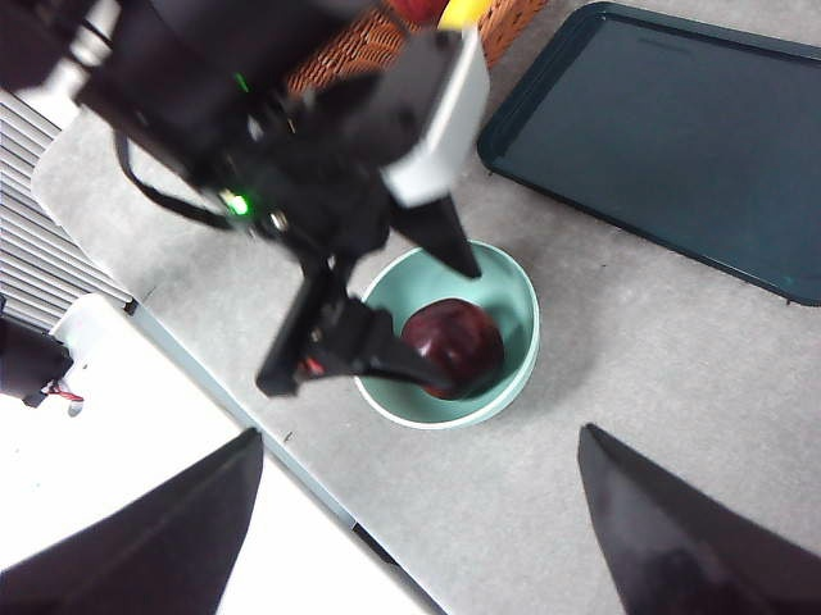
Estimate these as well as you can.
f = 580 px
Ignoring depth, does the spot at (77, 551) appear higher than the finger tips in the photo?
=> nope
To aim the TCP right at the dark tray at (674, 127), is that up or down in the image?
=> up
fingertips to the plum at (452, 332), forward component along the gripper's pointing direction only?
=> 20.1cm
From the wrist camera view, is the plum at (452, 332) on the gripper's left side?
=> nope
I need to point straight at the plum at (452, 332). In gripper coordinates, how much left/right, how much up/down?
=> 1.8cm to the right, 6.3cm down
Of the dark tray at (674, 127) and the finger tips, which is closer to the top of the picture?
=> the dark tray at (674, 127)
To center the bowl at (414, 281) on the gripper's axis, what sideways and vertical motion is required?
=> 0.4cm to the left, 5.2cm down
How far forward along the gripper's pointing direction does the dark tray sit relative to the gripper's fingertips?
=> 30.3cm
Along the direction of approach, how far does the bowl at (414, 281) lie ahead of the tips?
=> 26.1cm
